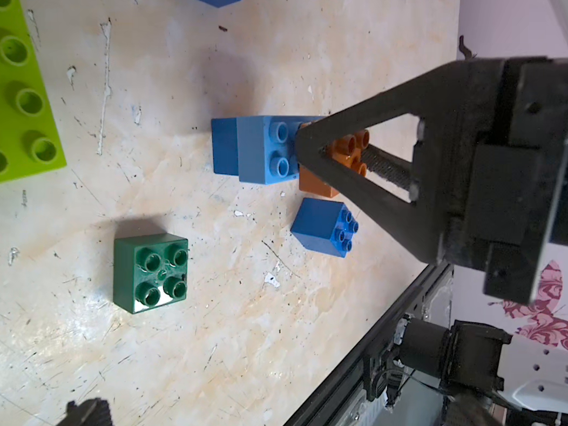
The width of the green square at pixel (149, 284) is 0.04 metres.
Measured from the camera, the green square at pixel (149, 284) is 0.18 metres away.
